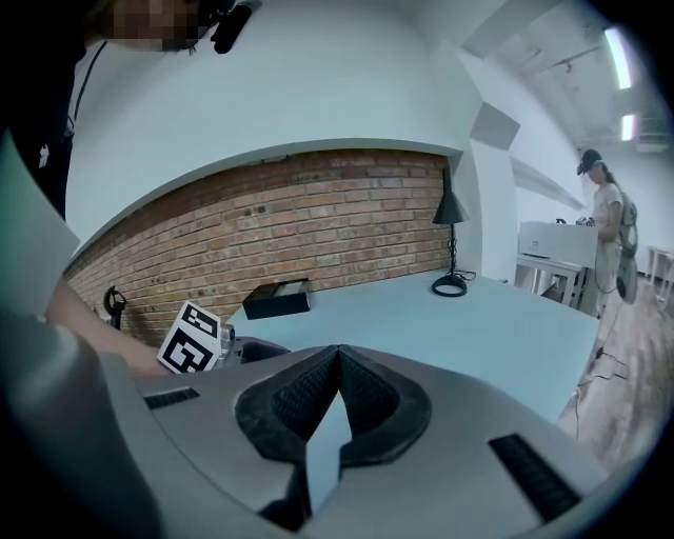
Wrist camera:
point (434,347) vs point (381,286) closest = Point (434,347).
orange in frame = No.
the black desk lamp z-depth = 64.5 cm.
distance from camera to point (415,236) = 81.7 cm.
